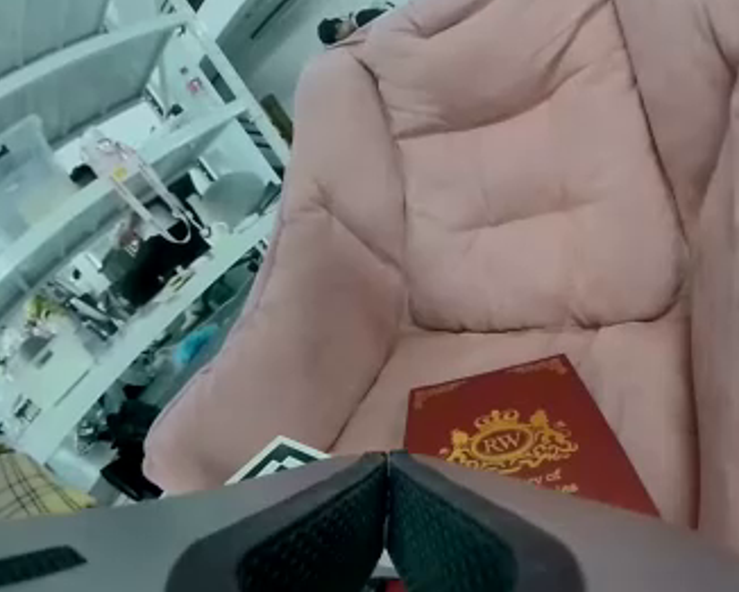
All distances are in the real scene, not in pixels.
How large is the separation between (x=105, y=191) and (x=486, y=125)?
3.218 ft

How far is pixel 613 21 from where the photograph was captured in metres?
0.259

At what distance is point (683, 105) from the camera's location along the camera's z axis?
0.204 metres

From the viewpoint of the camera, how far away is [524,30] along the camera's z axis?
0.311 meters

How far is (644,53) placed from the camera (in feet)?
0.759

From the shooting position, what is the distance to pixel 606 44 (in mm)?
270

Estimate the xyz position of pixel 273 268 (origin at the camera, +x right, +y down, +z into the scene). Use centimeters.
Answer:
(-13.1, -3.6, 46.0)

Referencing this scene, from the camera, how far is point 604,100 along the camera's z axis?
289mm

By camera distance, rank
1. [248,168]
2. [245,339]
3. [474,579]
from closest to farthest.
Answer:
[474,579] → [245,339] → [248,168]

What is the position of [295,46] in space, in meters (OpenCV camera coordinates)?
(-1.070, -3.442, 4.083)

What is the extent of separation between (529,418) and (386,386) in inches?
7.39

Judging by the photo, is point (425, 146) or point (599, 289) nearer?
point (599, 289)

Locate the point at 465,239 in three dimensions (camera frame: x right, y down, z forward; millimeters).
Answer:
(128, -76, 443)

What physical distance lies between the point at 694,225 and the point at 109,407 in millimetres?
1577

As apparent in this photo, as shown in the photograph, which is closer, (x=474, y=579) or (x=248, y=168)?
(x=474, y=579)

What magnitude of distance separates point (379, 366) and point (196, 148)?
125.0cm

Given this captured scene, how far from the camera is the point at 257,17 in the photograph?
3.722 meters

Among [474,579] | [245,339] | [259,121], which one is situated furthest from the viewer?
[259,121]

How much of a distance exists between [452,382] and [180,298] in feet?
2.943

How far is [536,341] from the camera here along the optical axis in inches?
14.84

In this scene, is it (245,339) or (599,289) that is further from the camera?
(245,339)

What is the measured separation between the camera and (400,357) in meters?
0.452

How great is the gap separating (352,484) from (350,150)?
0.473 metres
